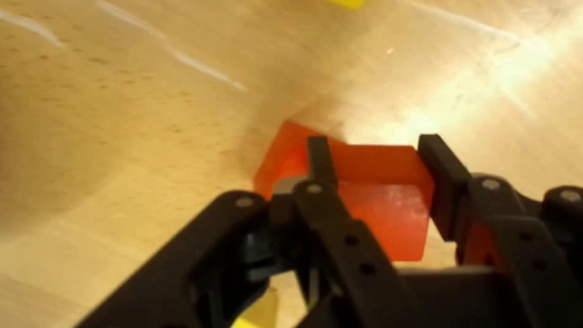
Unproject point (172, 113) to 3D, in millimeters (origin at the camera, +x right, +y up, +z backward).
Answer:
(-55, 23, -207)

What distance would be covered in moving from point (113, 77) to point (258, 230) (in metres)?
0.121

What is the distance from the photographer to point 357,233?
0.320ft

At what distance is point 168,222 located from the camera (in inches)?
9.04

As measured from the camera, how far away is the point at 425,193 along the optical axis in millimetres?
151

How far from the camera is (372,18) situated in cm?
20.0

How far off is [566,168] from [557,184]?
10mm

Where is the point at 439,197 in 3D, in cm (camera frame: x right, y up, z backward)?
(4.9, -1.1, -14.7)

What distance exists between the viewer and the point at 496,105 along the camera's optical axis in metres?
0.224

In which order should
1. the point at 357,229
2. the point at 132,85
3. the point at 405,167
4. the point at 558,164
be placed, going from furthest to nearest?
the point at 558,164, the point at 132,85, the point at 405,167, the point at 357,229

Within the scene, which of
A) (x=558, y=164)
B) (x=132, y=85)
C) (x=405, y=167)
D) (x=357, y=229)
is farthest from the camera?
(x=558, y=164)

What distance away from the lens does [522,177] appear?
0.802ft

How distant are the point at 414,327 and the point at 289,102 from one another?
0.153 meters

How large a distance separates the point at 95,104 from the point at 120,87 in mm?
14

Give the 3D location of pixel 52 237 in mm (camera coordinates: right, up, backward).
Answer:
(-118, -36, -227)

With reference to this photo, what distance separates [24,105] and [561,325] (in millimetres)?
211

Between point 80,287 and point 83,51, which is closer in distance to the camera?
point 83,51

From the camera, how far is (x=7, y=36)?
18.6cm

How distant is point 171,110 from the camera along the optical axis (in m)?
0.206

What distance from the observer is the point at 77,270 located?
0.775ft

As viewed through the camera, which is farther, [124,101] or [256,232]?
[124,101]

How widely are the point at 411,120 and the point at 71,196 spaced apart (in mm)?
169

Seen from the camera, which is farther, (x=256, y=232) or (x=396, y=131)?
(x=396, y=131)
